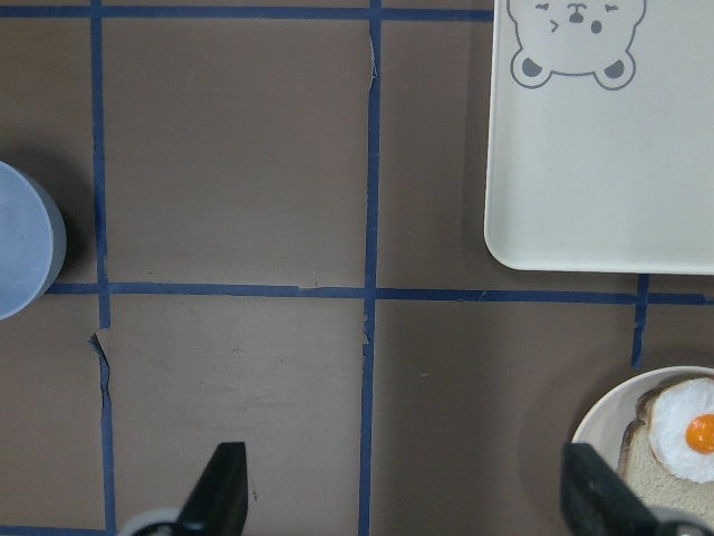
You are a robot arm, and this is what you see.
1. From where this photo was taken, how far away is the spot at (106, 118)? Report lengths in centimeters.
about 45.2 cm
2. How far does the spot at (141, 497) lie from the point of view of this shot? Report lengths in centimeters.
about 48.8 cm
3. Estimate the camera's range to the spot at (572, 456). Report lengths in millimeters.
about 138 mm
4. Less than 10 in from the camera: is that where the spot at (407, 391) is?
nope
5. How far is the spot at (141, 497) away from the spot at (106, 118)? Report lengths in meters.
about 0.349 m
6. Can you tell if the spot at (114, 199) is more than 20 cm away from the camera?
yep
